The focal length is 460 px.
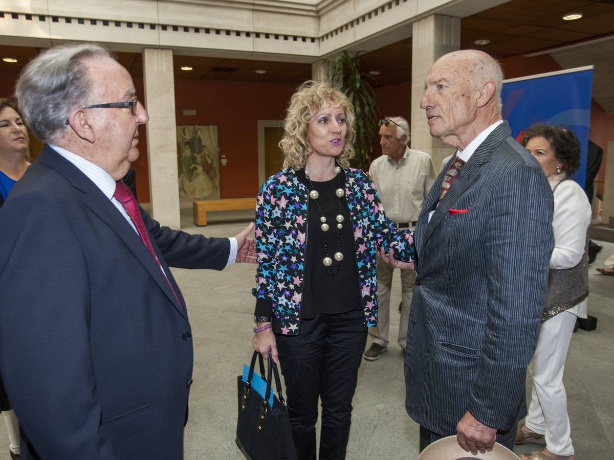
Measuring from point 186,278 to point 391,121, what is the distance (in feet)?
11.5

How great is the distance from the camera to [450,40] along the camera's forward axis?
7000mm

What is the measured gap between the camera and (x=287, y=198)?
190 cm

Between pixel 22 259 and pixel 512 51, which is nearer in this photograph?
pixel 22 259

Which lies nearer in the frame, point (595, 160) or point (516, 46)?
point (595, 160)

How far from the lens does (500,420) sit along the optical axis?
1.28 m

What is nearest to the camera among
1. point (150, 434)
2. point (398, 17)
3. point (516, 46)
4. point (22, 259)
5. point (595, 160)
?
point (22, 259)

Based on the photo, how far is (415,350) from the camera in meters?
1.57

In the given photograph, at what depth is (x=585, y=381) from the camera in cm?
318

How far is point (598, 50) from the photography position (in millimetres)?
10064

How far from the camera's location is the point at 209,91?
1343 centimetres

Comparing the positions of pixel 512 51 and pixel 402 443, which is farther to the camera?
pixel 512 51

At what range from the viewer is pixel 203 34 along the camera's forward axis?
28.9 feet

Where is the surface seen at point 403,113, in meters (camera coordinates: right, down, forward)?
(3.04, -3.65, 14.52)

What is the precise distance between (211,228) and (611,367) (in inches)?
316

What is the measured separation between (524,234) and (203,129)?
13082mm

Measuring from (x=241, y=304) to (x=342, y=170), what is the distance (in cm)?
310

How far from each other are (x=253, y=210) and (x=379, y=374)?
9408 millimetres

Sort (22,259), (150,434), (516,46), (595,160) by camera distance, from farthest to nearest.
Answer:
(516,46), (595,160), (150,434), (22,259)

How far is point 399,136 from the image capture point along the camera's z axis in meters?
3.63

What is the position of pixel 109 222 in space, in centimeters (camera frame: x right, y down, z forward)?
(-47, -2, 109)

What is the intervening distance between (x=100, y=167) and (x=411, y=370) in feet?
3.87

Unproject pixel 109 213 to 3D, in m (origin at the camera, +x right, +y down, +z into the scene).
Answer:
(-0.48, -0.04, 1.11)
